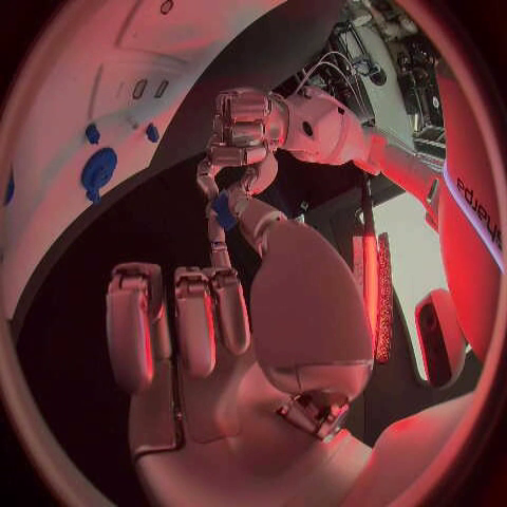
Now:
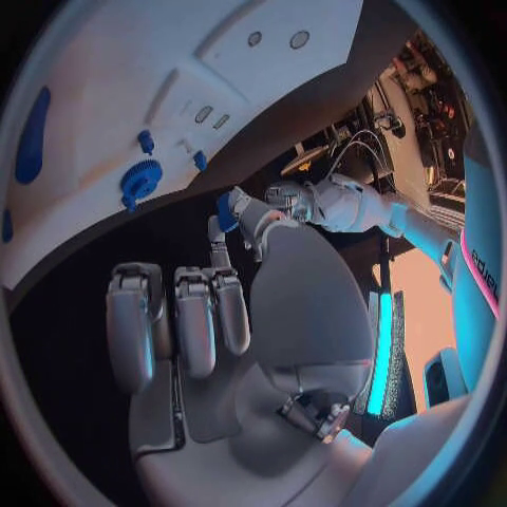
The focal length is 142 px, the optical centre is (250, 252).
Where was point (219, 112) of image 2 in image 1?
[155, 81]
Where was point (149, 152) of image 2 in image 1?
[96, 142]
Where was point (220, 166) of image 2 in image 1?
[179, 134]
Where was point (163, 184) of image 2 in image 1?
[121, 167]
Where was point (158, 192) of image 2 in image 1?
[120, 177]
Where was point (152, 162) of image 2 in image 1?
[104, 150]
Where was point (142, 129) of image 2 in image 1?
[87, 124]
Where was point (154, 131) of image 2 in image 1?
[98, 122]
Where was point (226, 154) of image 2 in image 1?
[182, 120]
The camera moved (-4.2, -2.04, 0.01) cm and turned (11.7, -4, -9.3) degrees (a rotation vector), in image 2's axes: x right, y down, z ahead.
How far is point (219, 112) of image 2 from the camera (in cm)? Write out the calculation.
Match in image 1: (155, 81)
Lens distortion: too large to triangulate
Depth ≈ 14.1 cm
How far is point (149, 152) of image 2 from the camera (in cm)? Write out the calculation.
Match in image 1: (96, 142)
Lens distortion: too large to triangulate
Depth ≈ 10.8 cm
